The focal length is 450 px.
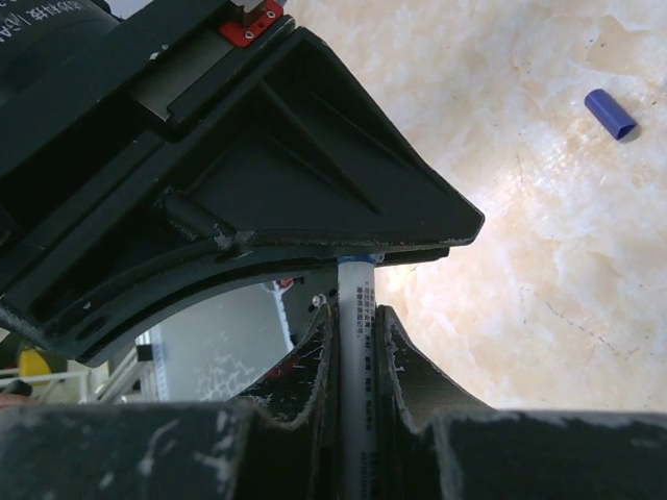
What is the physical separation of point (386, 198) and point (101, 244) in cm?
7.4

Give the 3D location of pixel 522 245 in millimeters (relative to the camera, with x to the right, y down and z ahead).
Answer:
(122, -3, 281)

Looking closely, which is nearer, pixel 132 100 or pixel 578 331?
pixel 132 100

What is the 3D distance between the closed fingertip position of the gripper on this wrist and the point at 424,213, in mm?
40

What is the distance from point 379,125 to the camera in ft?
0.44

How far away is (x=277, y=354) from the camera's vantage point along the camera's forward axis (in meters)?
0.49

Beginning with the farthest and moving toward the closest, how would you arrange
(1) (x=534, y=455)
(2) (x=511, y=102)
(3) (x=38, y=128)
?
(2) (x=511, y=102) > (3) (x=38, y=128) > (1) (x=534, y=455)

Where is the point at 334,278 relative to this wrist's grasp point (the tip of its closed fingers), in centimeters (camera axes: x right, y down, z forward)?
(-0.9, 0.5, 26.4)

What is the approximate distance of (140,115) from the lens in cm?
10.4

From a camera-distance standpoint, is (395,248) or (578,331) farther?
(578,331)

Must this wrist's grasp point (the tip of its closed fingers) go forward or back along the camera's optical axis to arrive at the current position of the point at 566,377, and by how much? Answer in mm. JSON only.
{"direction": "forward", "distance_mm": 105}

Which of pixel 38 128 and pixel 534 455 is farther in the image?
pixel 38 128

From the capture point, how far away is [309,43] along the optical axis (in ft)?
0.41

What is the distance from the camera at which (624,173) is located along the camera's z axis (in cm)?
23.4

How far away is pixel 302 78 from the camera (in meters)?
0.13

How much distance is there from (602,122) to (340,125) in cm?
18.5

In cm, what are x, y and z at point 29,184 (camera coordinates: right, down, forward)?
(-5.8, -1.2, 9.1)

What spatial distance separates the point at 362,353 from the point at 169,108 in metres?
0.07

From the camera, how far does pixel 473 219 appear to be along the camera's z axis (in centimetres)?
14.1

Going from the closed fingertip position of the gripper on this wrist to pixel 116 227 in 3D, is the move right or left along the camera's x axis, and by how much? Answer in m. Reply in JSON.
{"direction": "left", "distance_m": 0.054}

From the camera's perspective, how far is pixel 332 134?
13.3 centimetres

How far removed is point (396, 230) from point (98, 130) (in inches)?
3.02

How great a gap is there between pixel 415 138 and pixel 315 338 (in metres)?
0.28

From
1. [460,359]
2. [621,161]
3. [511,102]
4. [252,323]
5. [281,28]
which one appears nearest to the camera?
[281,28]

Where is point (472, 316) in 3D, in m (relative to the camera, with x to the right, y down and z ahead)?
(0.098, 0.046, 0.308)

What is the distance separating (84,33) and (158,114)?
0.099 ft

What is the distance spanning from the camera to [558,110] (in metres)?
0.27
